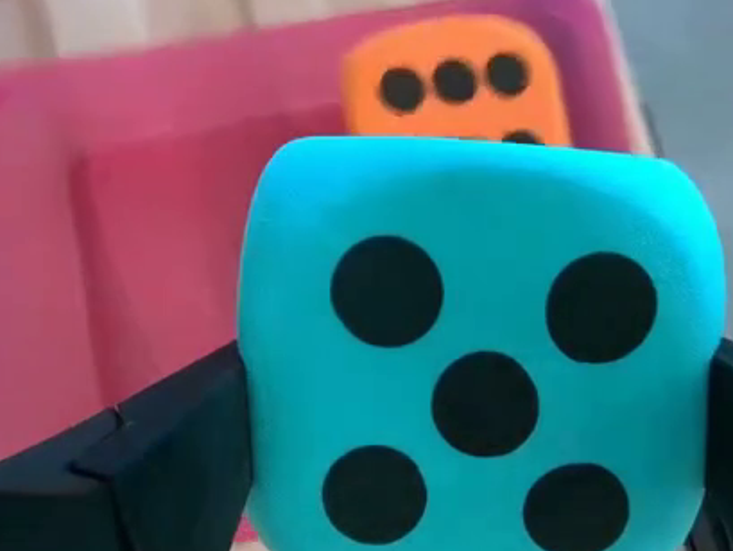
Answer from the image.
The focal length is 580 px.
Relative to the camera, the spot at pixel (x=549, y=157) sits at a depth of 3.3 inches.
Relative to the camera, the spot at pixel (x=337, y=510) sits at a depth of 3.6 inches.
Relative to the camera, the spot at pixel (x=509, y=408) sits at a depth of 3.4 inches.
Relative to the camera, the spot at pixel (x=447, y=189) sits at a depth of 3.3 inches.
